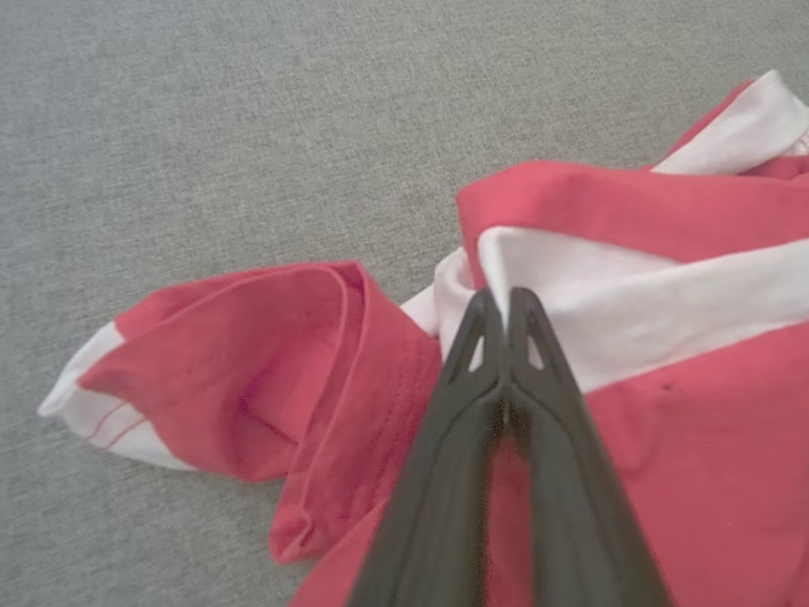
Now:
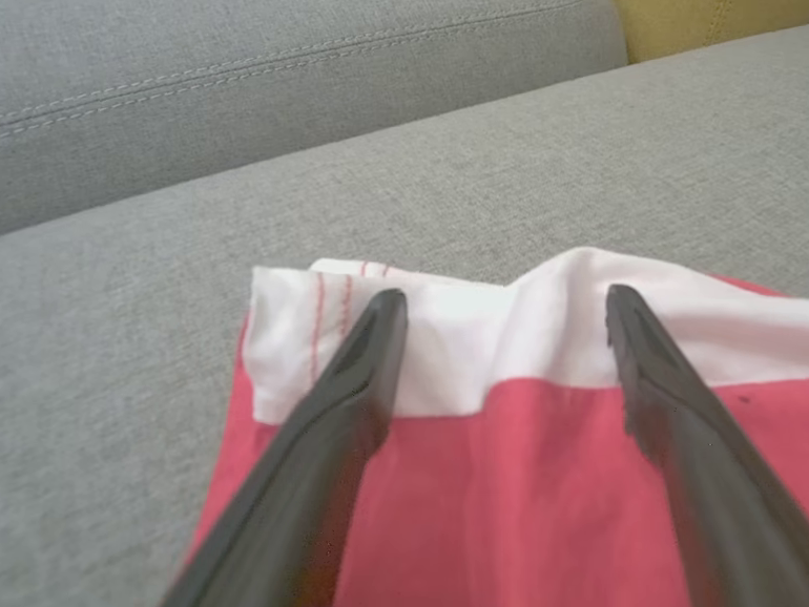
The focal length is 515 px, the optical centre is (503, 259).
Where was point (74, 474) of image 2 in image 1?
out of view
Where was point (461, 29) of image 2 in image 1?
out of view
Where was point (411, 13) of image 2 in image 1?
out of view
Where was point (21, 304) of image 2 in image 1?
out of view
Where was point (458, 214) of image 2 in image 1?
out of view
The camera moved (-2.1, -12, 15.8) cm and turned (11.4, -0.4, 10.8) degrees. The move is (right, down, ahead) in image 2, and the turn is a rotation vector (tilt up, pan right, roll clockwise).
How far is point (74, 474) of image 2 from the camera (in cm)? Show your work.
In image 1: out of view, so can't triangulate
Depth by eye ≈ 9.8 cm
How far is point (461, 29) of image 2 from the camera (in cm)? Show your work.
In image 1: out of view, so can't triangulate
Depth by eye ≈ 35.2 cm
